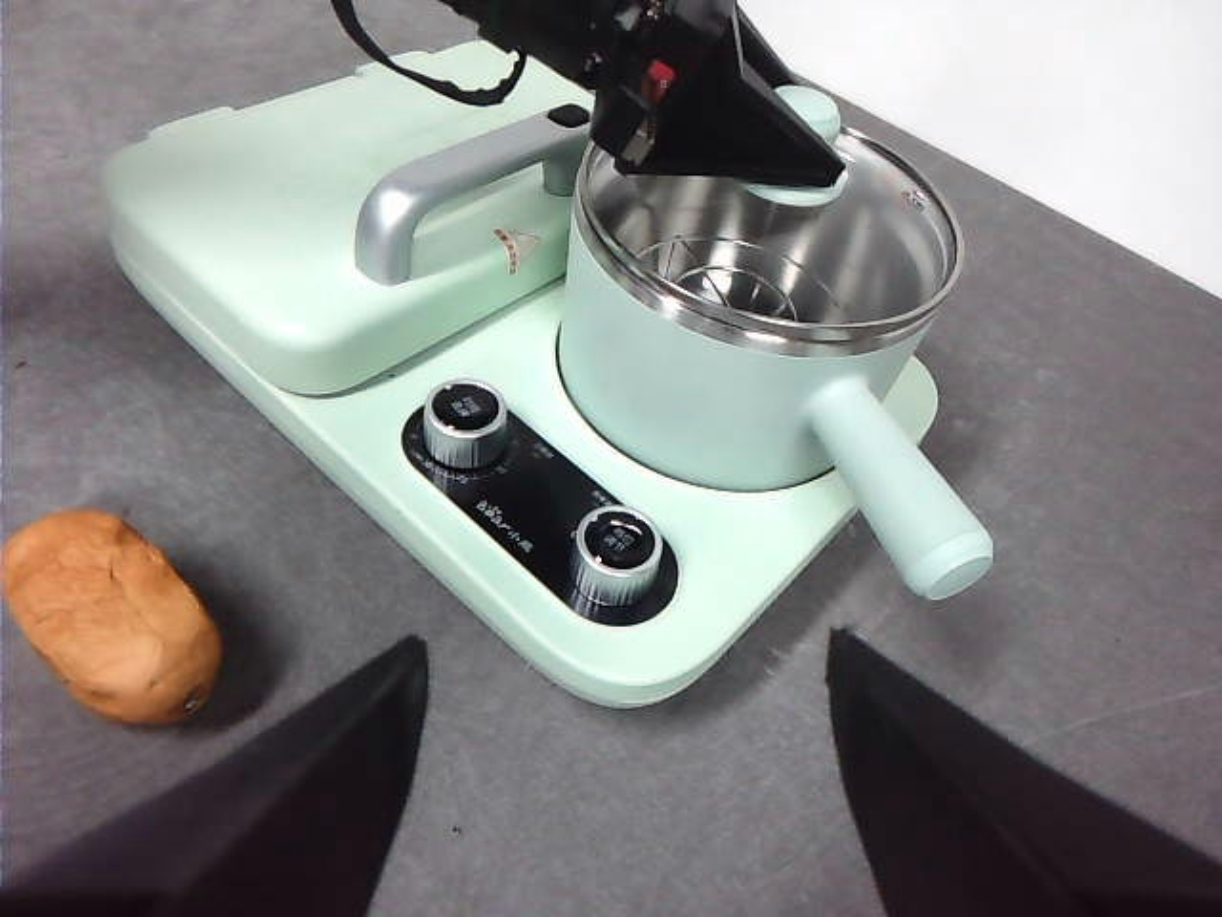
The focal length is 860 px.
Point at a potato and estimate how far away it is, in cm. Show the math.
Position in the image: (109, 616)
Edges: (34, 522), (192, 714)
Size in the image = √((192 - 34)² + (714 - 522)²) = 249 px
Real size ≈ 9.2 cm
Depth = focal length × real size / size in the image = 860 × 9.2 / 249 = 31.8 cm
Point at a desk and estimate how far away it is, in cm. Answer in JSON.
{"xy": [1146, 574], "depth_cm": 44.9}
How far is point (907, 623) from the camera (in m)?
0.405
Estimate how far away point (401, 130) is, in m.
0.439
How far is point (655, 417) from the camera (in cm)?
34.4
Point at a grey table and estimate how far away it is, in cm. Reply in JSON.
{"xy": [1070, 381], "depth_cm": 54.4}
